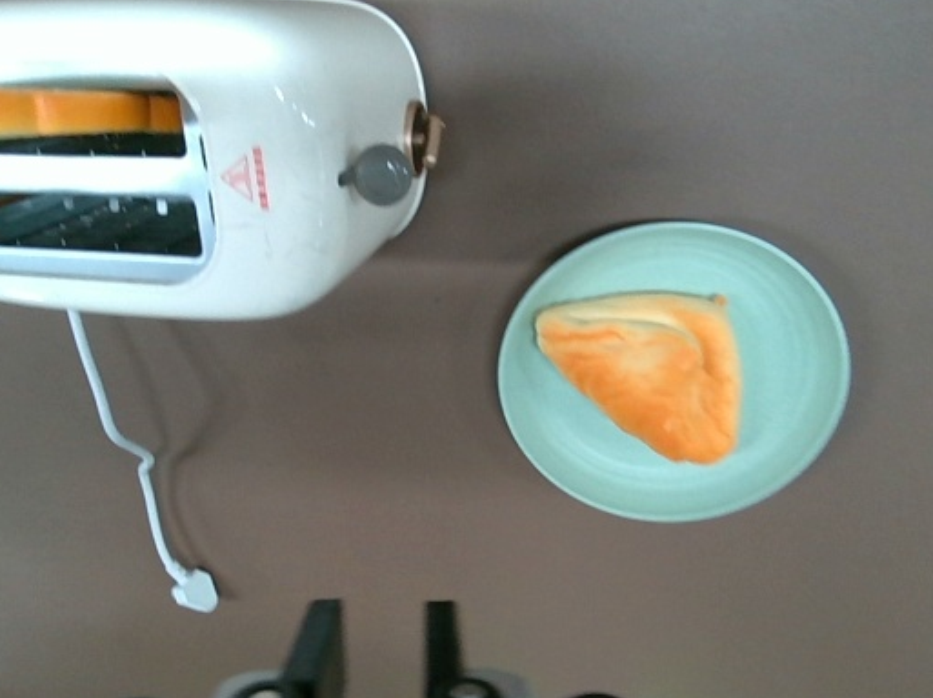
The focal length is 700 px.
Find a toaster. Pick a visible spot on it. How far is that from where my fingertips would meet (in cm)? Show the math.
Where the fingertips would meet: pixel (387, 624), depth ≈ 15.5 cm
Toaster: pixel (239, 213), depth ≈ 27.8 cm
Forward = object depth − fingertip depth = 27.8 − 15.5 = 12.3 cm
Right of the fingertips ≈ -6.7 cm
Down from the fingertips ≈ -12.1 cm
Total distance = √(forward² + right² + down²) = √(12.3² + (-6.7)² + (-12.1)²) = 18.5 cm
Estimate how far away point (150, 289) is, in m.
0.306
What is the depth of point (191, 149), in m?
0.275
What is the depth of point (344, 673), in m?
0.161
